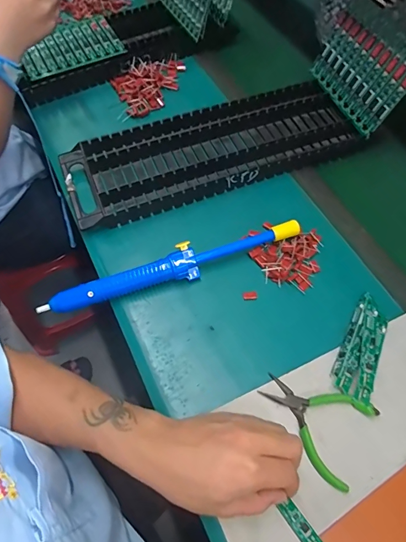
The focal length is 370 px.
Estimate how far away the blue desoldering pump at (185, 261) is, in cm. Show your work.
Opposite edges: (37, 307), (299, 233)
Actual size parallel to the image plane ~ 32.4 cm
Size in pixels = sqrt((299 - 37)**2 + (307 - 233)**2) = 272 px
Depth = focal length * actual size / size in pixels = 370 * 32.4 / 272 = 44.1 cm
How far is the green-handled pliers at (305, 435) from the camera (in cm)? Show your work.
Opposite edges: (269, 374), (376, 415)
Actual size parallel to the image plane ~ 11.5 cm
Size in pixels = sqrt((376 - 269)**2 + (415 - 374)**2) = 115 px
Depth = focal length * actual size / size in pixels = 370 * 11.5 / 115 = 37.0 cm
